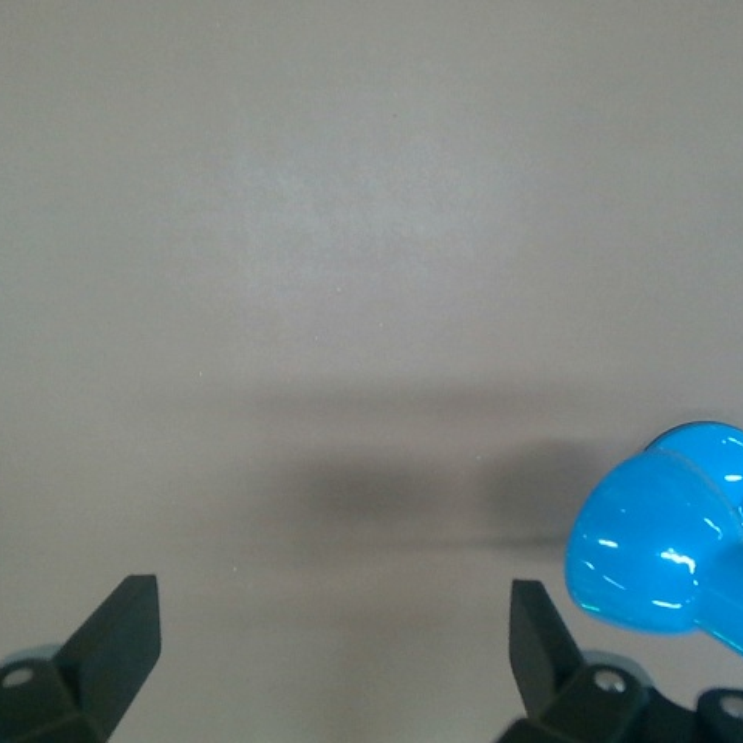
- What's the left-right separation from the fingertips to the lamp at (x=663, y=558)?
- 17 centimeters right
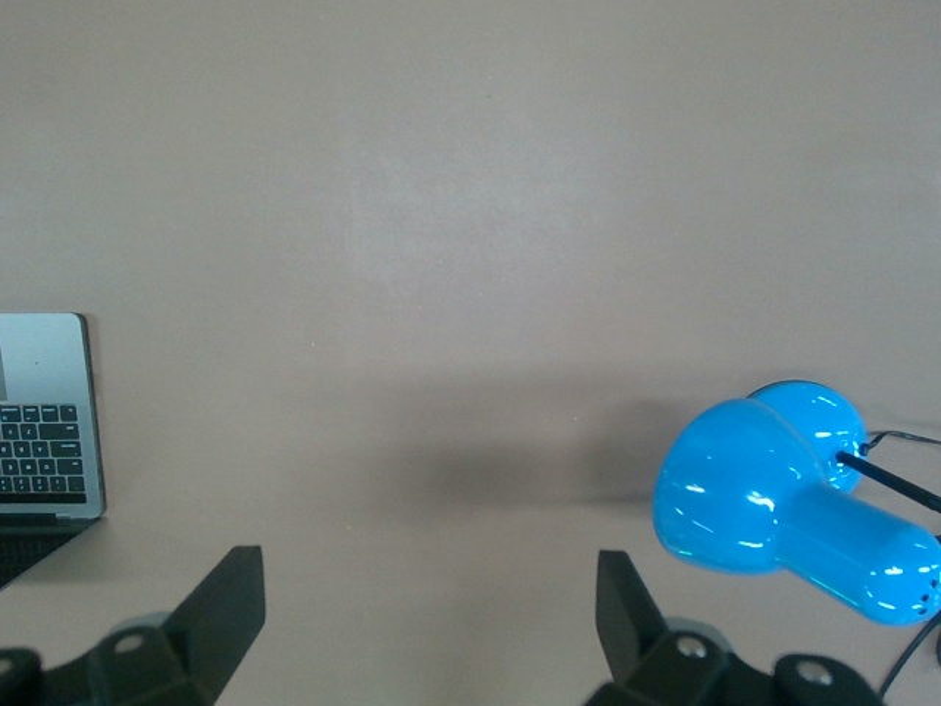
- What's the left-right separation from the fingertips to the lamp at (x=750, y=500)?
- 17 centimeters right
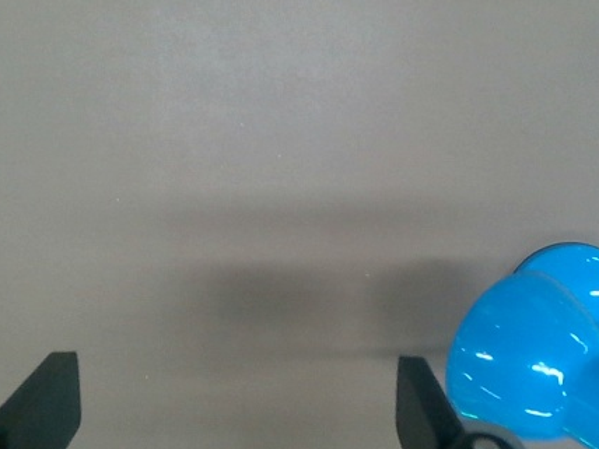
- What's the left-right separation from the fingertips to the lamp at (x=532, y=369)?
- 17 centimeters right
